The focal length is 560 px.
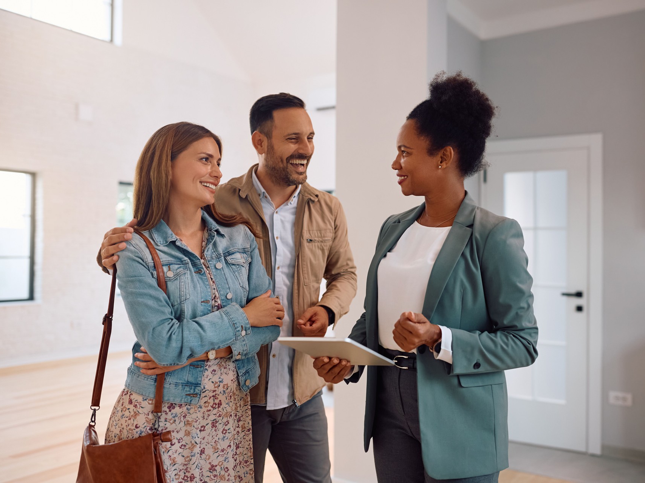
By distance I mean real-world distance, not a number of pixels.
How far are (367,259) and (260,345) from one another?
1.54m

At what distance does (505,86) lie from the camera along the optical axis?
4.40 m

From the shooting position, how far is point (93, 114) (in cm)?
776

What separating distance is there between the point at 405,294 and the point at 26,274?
7187mm

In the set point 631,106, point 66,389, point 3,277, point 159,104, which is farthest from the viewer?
point 159,104

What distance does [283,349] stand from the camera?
175 cm

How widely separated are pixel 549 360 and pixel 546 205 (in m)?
1.18

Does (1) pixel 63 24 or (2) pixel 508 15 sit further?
(1) pixel 63 24

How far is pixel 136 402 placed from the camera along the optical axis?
138 centimetres

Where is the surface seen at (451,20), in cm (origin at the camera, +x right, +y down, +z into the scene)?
(94, -161, 400)

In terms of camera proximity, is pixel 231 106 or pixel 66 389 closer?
pixel 66 389

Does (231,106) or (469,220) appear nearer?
(469,220)

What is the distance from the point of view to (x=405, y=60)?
284 cm

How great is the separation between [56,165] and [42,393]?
3.12 m

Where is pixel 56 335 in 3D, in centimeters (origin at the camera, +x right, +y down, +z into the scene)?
(-346, 123, 733)

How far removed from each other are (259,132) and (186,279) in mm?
651

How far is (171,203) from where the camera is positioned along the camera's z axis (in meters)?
1.51

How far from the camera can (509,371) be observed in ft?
13.8

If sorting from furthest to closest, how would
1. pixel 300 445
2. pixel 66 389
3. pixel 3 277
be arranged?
1. pixel 3 277
2. pixel 66 389
3. pixel 300 445

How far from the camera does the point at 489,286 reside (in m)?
1.29

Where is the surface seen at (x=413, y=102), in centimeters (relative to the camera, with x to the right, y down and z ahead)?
(47, -71, 283)

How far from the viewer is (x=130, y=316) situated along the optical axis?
1.33 metres

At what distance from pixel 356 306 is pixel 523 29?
2.77 m
